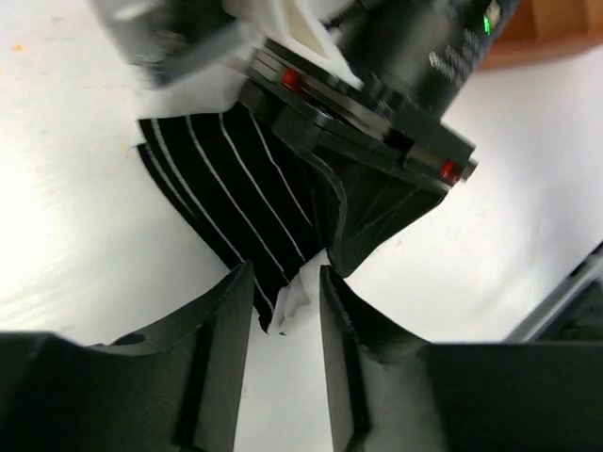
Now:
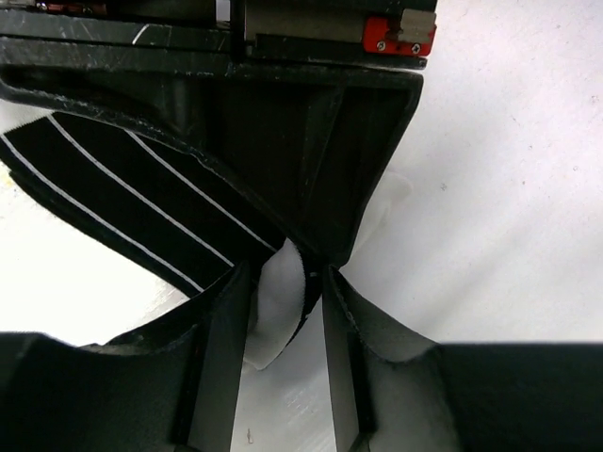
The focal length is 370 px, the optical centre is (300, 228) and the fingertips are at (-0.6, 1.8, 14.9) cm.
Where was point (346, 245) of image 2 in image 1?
[356, 266]
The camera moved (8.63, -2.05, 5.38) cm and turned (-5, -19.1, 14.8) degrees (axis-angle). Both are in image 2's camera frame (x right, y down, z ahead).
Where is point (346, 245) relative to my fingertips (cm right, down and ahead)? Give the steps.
Same point in image 1: (356, 266)
Lens distortion: small
Corrected for the turn = (356, 266) rotated by (5, 19.1, -14.8) degrees = (497, 202)
Shift in x = 497 - 346 = 151 px
Pixels from centre = 497 - 300 = 197 px
Depth = (focal length × move right - pixels from centre × move ahead) / shift = (370 × 8.63 - 197 × 5.38) / 151 = (3193.1 - 1059.86) / 151 = 2133.24 / 151 = 14.1 cm
Right of the camera = (x - centre x) × depth / focal length = (346 - 300) × 14.1 / 370 = 1.8 cm
Down from the camera = (y - centre y) × depth / focal length = (245 - 228) × 14.1 / 370 = 0.6 cm
From the fingertips = (right, down, depth) - fingertips = (1.8, 0.6, 14.1) - (-0.6, 1.8, 14.9) = (2.4, -1.2, -0.8) cm
Between the fingers? maybe
